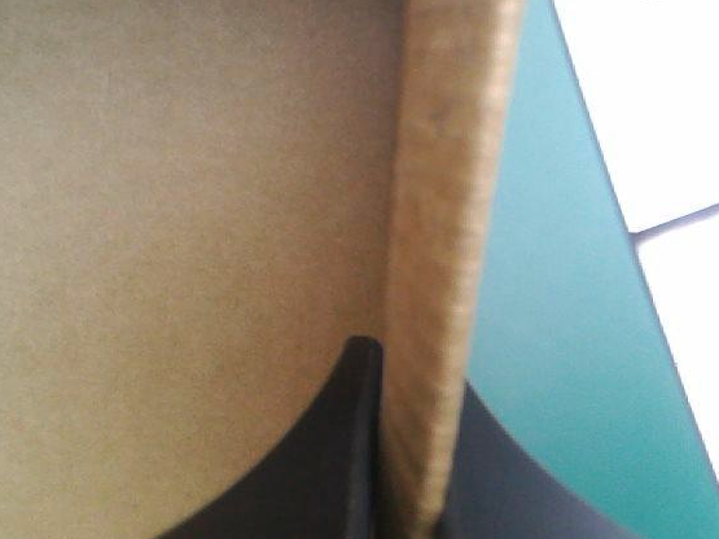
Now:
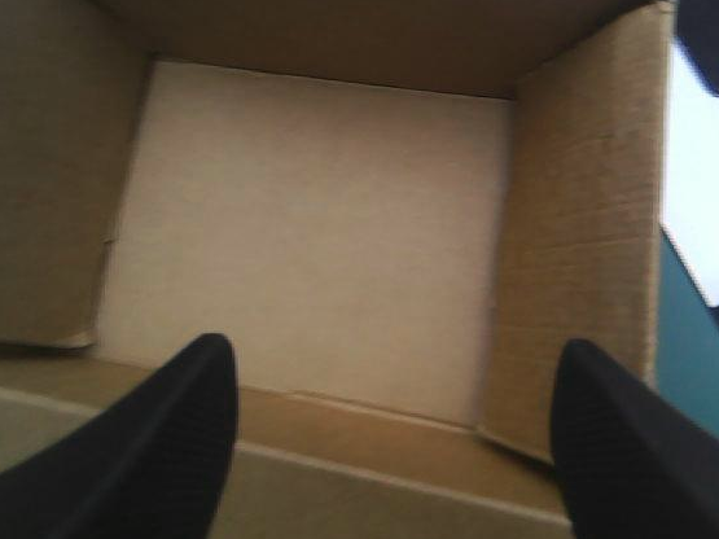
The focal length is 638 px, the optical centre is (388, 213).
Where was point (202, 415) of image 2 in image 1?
on the gripper
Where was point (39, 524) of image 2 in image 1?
on the gripper
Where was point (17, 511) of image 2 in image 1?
on the gripper
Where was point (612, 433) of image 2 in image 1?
on the gripper
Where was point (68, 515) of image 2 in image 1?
on the gripper
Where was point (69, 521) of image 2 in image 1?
on the gripper
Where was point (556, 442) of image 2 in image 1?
on the gripper
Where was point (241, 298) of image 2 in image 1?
out of view
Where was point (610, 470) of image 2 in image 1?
on the gripper
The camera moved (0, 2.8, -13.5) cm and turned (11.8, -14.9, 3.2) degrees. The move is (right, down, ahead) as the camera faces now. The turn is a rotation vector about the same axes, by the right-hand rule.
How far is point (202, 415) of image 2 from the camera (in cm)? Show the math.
Match in image 1: it moves with the camera, so can't triangulate
Depth by eye ≈ 10.2 cm
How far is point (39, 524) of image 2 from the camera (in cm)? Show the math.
Match in image 1: it moves with the camera, so can't triangulate
Depth by eye ≈ 6.2 cm
